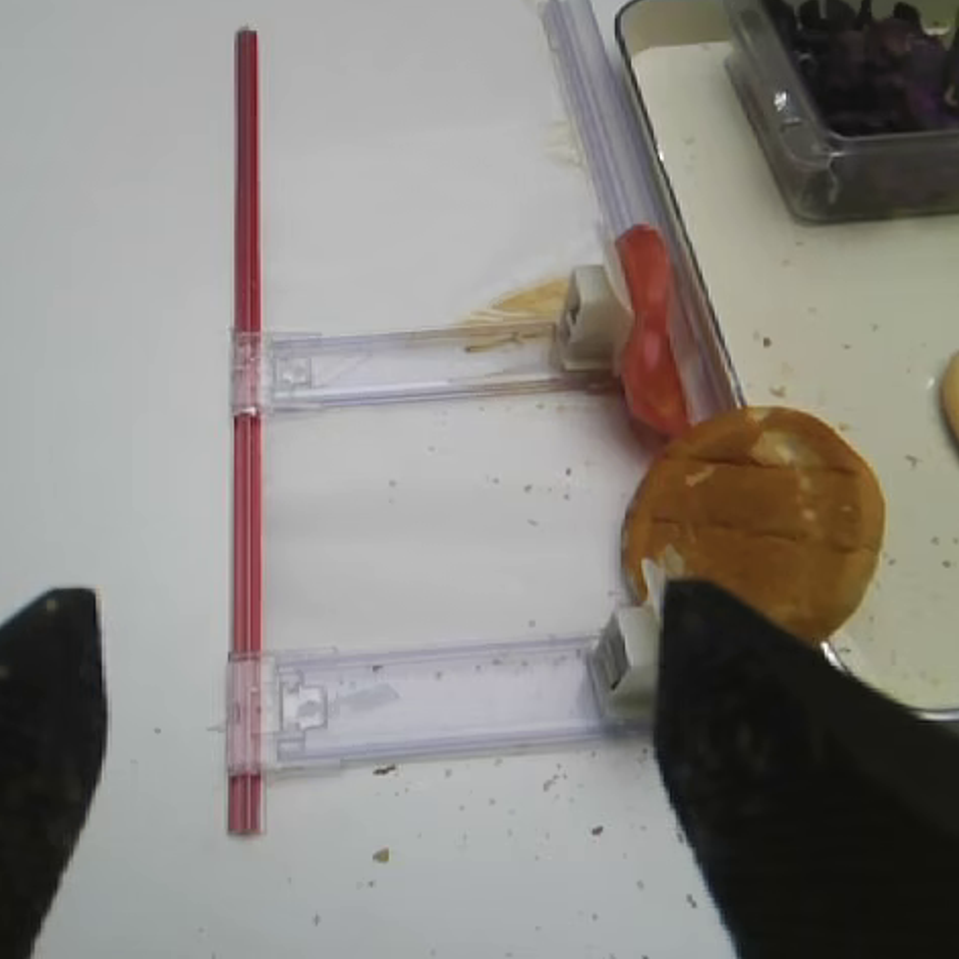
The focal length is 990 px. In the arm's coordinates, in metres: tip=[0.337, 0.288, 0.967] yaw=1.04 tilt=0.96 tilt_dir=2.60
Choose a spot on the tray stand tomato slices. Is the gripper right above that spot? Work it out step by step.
Tray stand tomato slices: pixel (648, 349)
Going straight down, the gripper lands at: (364, 913)
Error right in the picture ≈ 0.102 m
Error up in the picture ≈ 0.174 m
Picture right, in the arm's axes = (cos(yaw), sin(yaw)) = (cos(1.04), sin(1.04)) = (0.506, 0.862)
Picture up, in the arm's axes = (-sin(yaw), cos(yaw)) = (-0.862, 0.506)
Move = error right · picture right + error up · picture up = 0.102 · (0.506, 0.862) + 0.174 · (-0.862, 0.506) = (-0.098, 0.176) m
Goal = tip + move = (0.337, 0.288) + (-0.098, 0.176) = (0.239, 0.464) m
Distance to move = √((-0.098)² + 0.176²) = 0.201 m
Lined up (within 0.02 m)? 0.201 ≥ 0.02, so no
